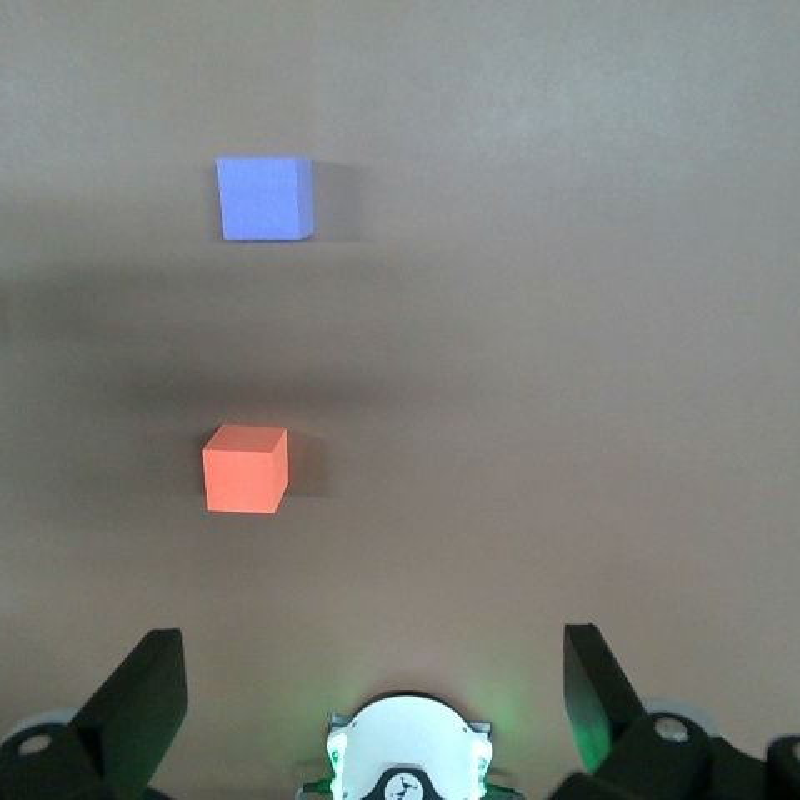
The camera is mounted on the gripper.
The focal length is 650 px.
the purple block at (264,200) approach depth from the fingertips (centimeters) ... 35.2
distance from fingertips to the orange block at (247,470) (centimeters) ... 42.9
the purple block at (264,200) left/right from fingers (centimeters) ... left 10.3
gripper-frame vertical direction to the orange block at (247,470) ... down
